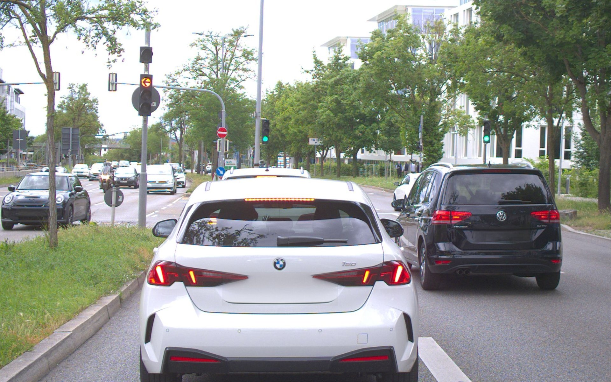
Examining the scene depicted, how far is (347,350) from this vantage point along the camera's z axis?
6.47 meters

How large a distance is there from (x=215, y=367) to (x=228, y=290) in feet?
1.50

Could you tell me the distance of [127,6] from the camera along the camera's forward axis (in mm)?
15402

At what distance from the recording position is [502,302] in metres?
13.0

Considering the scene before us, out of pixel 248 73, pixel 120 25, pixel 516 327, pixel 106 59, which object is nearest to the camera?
pixel 516 327

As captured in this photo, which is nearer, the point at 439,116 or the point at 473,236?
the point at 473,236

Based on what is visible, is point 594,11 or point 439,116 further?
point 439,116

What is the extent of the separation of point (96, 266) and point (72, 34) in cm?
332

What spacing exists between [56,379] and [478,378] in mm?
3139

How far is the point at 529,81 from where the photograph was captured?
38607 millimetres

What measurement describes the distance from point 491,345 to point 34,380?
4187 millimetres

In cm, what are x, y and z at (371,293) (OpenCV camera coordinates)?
(41, 63, 654)

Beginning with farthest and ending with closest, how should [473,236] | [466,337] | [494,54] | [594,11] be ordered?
[494,54] → [594,11] → [473,236] → [466,337]

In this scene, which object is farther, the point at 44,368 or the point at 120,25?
the point at 120,25

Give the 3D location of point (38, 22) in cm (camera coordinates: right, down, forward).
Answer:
(-381, -235, 1569)

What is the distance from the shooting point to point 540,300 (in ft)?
43.1

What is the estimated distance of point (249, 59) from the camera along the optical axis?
254 ft

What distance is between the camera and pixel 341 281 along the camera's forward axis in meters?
6.46

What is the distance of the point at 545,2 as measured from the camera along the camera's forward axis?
33.5 meters

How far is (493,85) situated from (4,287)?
28.2 m

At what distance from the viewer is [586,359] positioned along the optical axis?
9042mm

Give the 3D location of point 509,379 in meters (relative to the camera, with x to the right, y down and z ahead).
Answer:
(1.53, 1.42, 8.12)

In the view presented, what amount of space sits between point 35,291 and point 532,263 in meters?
5.63
